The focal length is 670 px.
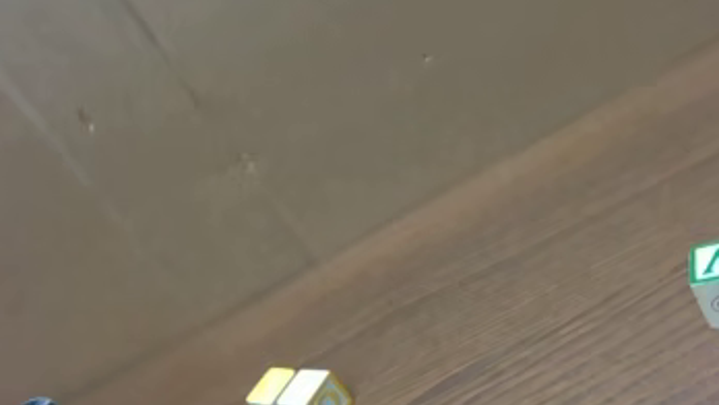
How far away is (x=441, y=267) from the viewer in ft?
1.719

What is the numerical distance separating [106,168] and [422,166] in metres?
0.297

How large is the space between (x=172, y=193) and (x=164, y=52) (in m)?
0.134

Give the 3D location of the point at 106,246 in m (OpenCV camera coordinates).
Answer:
(-0.249, 0.043, 0.672)

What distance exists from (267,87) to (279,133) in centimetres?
4.3

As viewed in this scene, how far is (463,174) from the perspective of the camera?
63.0 cm

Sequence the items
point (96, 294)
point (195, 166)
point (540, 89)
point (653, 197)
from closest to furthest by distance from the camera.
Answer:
point (653, 197)
point (540, 89)
point (195, 166)
point (96, 294)

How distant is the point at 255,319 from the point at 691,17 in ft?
1.568

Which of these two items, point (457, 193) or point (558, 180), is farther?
point (457, 193)

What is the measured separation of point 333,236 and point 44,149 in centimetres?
28.1

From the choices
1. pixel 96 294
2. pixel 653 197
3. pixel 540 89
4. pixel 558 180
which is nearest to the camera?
pixel 653 197

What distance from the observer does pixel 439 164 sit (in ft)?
2.052

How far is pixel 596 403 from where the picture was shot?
1.072 ft

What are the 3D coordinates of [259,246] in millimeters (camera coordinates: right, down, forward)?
(-98, 43, 666)

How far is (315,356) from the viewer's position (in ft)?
1.712

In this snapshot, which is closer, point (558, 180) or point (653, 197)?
point (653, 197)

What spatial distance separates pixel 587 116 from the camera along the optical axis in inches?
23.30

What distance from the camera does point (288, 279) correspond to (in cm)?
66.9

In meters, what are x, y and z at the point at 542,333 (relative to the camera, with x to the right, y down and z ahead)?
(0.108, 0.077, 0.393)

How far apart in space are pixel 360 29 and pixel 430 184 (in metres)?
0.158

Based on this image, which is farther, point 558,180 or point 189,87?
point 189,87

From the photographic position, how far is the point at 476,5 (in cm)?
56.9

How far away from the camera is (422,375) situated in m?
0.427
